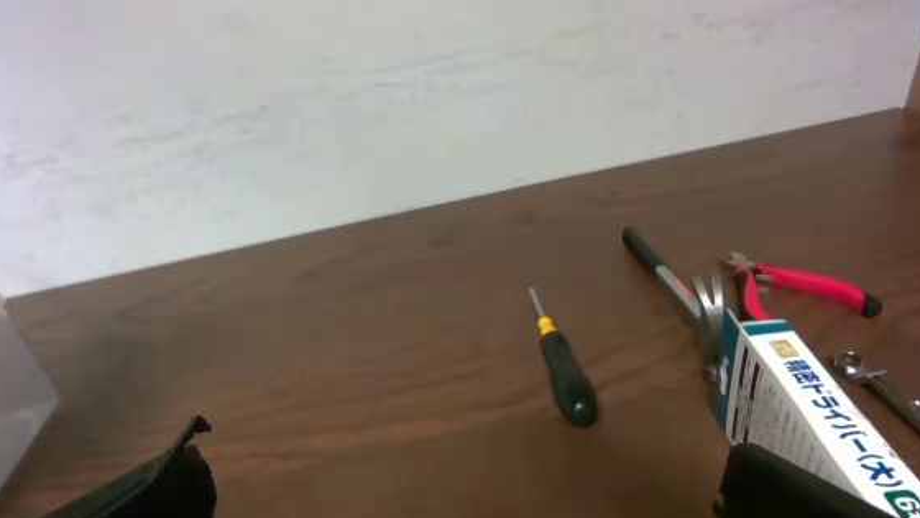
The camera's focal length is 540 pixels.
To line up with the silver wrench located at (851, 369), the gripper must shift right.
Counting only the direction the gripper points, the silver wrench located at (851, 369) is ahead of the jaw tips by 187 mm.
